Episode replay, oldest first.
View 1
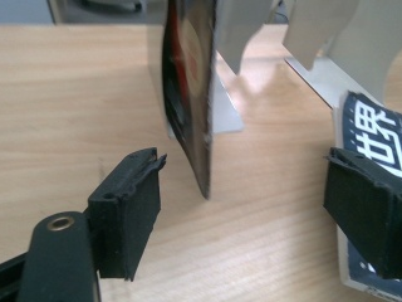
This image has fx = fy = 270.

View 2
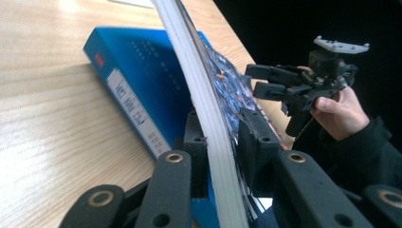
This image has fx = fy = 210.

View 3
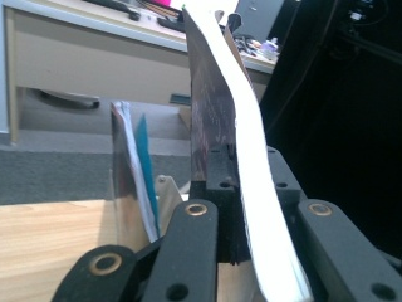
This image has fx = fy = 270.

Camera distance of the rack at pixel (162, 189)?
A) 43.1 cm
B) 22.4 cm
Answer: A)
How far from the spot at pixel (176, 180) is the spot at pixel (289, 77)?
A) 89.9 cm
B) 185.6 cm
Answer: A)
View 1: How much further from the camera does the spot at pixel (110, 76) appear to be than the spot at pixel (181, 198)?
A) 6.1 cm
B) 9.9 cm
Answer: B)
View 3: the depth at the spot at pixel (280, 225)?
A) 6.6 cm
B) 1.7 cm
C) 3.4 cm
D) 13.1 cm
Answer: A)
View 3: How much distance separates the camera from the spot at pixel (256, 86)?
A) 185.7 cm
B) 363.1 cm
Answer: A)
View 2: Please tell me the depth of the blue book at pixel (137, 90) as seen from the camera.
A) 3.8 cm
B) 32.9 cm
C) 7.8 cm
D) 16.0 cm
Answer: D)
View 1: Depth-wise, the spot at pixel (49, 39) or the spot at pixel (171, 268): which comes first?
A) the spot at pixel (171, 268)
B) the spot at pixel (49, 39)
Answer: A)
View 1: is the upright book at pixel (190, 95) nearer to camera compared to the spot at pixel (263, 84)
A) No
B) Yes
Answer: B)
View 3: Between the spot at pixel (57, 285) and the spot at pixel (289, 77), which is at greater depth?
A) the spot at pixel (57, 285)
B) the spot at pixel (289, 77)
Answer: B)
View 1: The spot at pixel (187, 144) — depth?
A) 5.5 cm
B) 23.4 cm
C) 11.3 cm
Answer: B)
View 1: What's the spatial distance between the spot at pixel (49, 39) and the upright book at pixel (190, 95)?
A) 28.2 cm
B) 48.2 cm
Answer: A)
